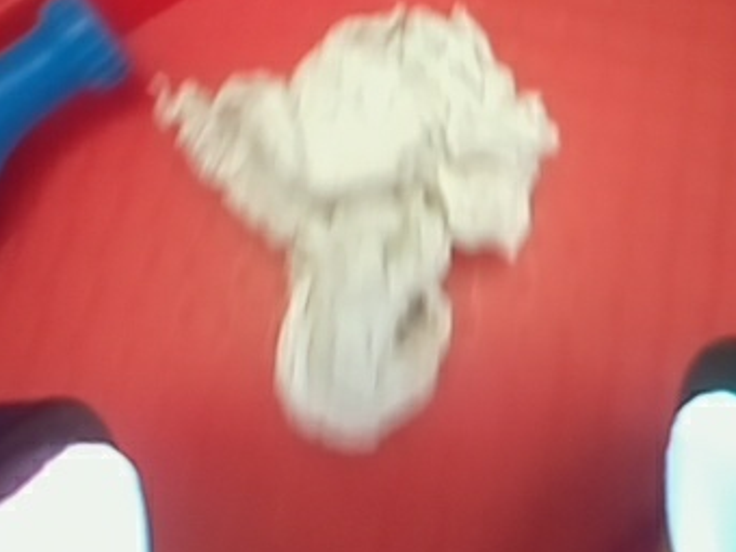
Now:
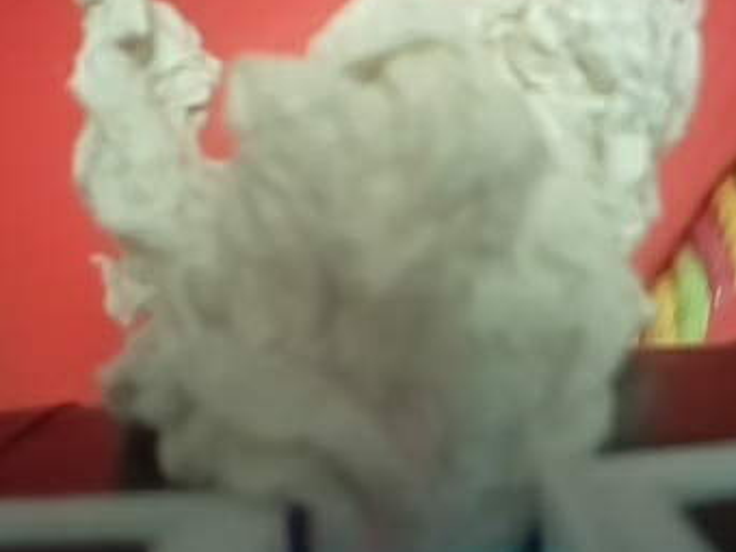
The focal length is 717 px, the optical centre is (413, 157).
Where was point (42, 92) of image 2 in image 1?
out of view
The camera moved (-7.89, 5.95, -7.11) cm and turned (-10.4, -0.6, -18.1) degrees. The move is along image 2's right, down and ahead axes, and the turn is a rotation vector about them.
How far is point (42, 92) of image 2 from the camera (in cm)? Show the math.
Same point in image 1: out of view, so can't triangulate
Depth by eye ≈ 19.1 cm
